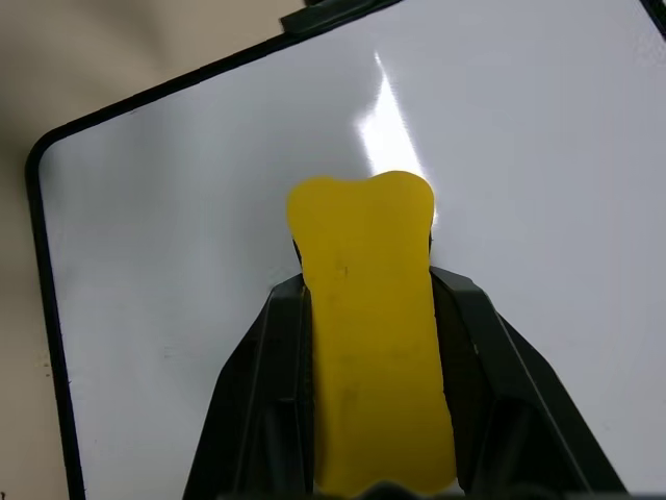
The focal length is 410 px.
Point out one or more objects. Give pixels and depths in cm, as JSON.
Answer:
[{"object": "yellow eraser", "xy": [369, 314], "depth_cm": 8.2}]

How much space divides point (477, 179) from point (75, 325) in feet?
0.424

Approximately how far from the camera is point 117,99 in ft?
0.458

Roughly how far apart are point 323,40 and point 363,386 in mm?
107

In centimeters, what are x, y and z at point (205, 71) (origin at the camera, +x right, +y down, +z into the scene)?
(-4.1, -6.0, 13.7)

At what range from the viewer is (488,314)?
75 millimetres

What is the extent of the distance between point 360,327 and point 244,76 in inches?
3.73

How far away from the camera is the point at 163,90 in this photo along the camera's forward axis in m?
0.139

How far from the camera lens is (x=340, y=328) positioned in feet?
0.267

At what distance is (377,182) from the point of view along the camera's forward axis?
0.099 meters

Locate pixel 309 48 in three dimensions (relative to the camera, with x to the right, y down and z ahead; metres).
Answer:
(-0.006, -0.064, 0.131)

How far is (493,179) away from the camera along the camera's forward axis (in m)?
0.121

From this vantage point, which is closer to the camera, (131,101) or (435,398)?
(435,398)

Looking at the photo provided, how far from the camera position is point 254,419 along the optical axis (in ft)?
0.200

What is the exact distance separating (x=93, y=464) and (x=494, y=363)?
0.116m

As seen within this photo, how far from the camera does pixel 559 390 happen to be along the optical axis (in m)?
0.064

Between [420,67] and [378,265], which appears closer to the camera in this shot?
[378,265]
